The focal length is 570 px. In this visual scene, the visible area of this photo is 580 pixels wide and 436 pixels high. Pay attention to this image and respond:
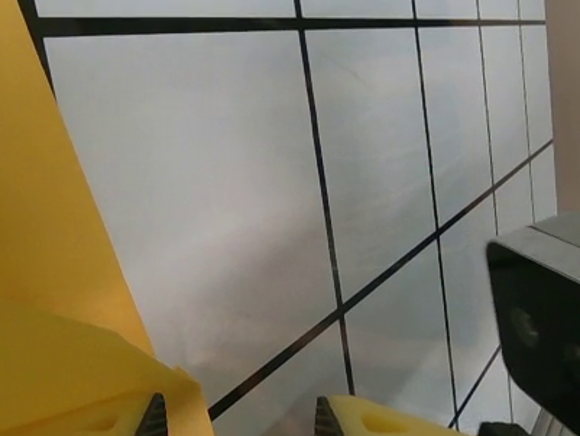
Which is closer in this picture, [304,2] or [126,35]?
[126,35]

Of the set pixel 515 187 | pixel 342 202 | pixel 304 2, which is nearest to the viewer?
pixel 304 2

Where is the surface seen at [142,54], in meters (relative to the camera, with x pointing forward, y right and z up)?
(0.131, -0.035, 0.038)

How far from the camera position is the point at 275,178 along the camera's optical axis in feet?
0.578

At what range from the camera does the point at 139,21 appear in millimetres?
131

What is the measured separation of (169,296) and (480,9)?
0.963 feet

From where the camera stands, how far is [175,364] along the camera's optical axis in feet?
0.460

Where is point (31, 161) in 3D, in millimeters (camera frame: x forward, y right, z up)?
(105, -50, 11)

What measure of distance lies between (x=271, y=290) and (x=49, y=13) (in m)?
0.099

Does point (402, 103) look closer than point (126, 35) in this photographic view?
No

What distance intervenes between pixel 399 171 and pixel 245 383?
0.415 ft

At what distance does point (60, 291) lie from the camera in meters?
0.109

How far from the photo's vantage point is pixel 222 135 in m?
0.155

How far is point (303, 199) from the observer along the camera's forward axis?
189 millimetres

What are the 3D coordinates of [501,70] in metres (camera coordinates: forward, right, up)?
(0.387, 0.137, 0.097)

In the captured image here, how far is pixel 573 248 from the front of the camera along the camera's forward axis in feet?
0.435

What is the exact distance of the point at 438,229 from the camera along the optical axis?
291mm

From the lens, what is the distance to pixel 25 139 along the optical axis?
0.341 feet

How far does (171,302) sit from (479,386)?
0.853ft

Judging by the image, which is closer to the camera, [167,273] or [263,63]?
[167,273]

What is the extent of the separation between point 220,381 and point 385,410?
0.257 ft

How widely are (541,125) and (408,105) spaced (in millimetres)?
276

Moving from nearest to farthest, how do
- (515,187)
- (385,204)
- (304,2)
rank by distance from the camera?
1. (304,2)
2. (385,204)
3. (515,187)
